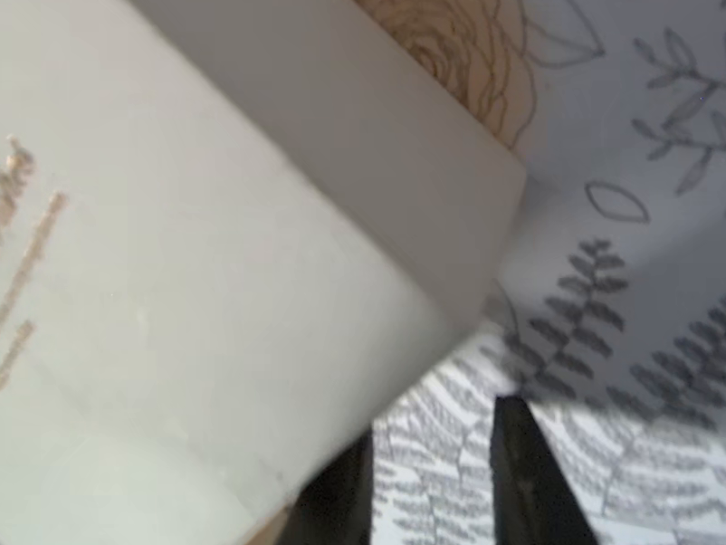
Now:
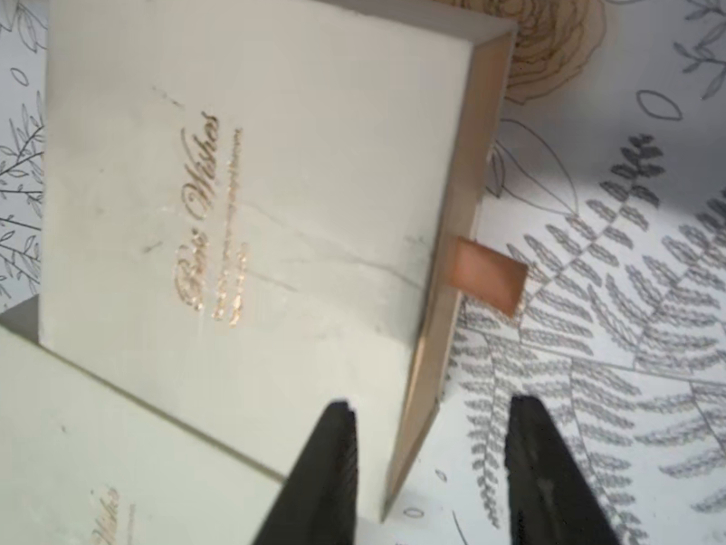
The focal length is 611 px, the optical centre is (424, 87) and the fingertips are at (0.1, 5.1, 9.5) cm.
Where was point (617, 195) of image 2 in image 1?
[568, 313]
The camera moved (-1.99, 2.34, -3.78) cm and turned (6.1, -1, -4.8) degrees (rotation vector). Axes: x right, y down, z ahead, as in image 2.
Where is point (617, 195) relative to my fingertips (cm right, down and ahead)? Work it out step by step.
Match in image 1: (568, 313)
Lens distortion: small
Corrected for the turn = (568, 313) rotated by (-6.1, 1, 4.8) degrees = (563, 404)
Parallax in y = 404 − 195 = 209 px
Pixels from centre = 404 − 87 = 317 px
Depth = (focal length × move down − pixels from centre × move ahead) ÷ parallax = (611 × 2.34 − 317 × (-3.78)) ÷ 209 = (1429.74 − (-1198.26)) ÷ 209 = 2628 ÷ 209 = 12.6 cm
Right of the camera = (x − centre x) × depth ÷ focal length = (617 − 424) × 12.6 ÷ 611 = 4.0 cm
Down from the camera = (y − centre y) × depth ÷ focal length = (195 − 87) × 12.6 ÷ 611 = 2.2 cm
From the fingertips = (right, down, depth) − fingertips = (4.0, 2.2, 12.6) − (0.1, 5.1, 9.5) = (3.9, -2.9, 3.1) cm
Would the fingertips close on that exact spot? no
